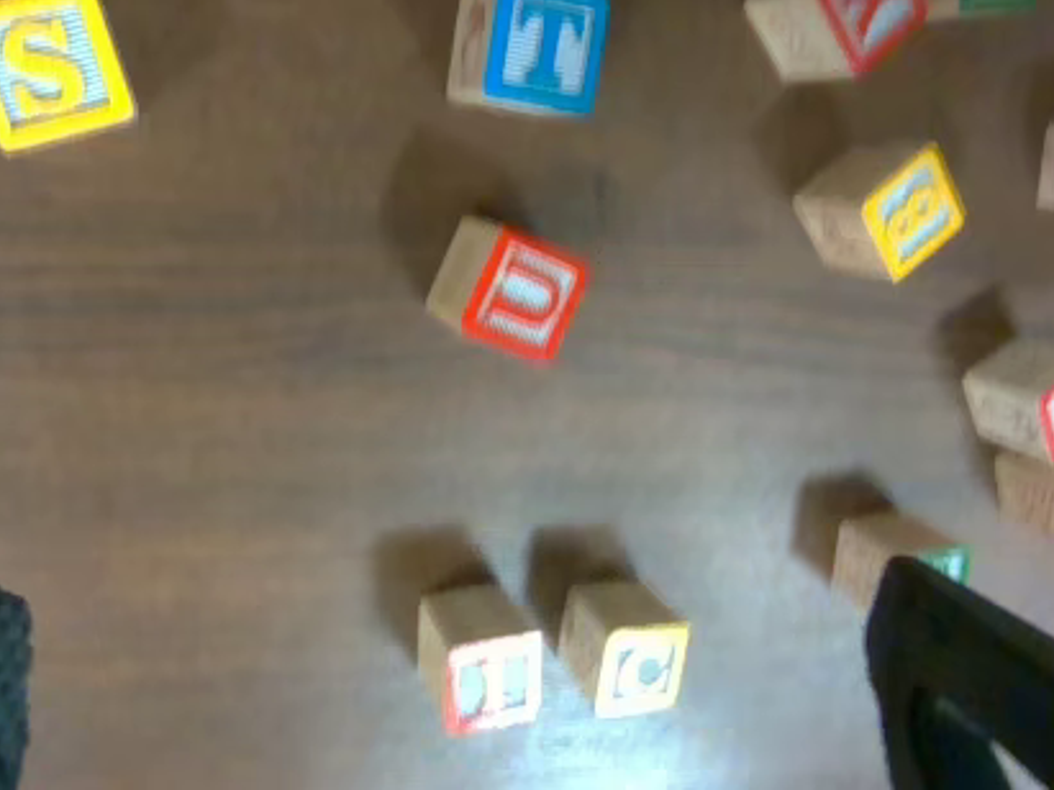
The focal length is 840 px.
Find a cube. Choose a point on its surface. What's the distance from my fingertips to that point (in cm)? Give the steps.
Where the fingertips would meet: pixel (413, 625), depth ≈ 9.5 cm
Cube: pixel (532, 21), depth ≈ 20.8 cm
Ahead = object depth - fingertip depth = 20.8 - 9.5 = 11.3 cm
Right of the fingertips ≈ 2.9 cm
Down from the fingertips ≈ -11.1 cm
Total distance = √(ahead² + right² + down²) = √(11.3² + 2.9² + (-11.1)²) = 16.1 cm
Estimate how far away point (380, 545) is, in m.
0.27
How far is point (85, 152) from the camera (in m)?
0.21
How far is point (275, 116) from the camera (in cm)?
22.6
